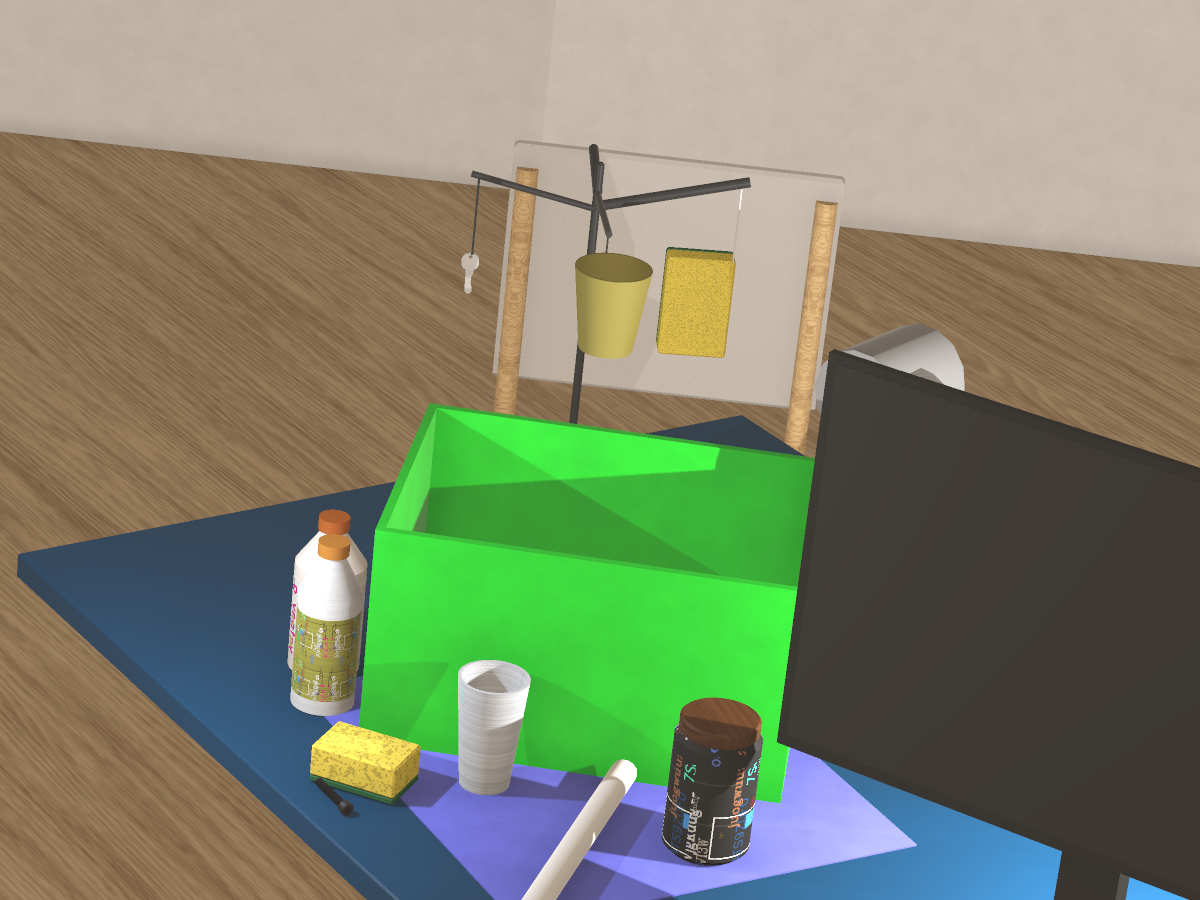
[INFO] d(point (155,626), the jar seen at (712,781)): 0.66 metres
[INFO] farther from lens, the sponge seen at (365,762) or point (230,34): point (230,34)
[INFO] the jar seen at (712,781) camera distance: 3.33 metres
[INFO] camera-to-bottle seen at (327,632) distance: 3.52 metres
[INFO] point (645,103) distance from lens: 6.92 metres
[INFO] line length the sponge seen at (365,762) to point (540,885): 0.24 metres
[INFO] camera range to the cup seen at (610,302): 3.73 metres
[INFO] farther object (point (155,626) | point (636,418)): point (636,418)
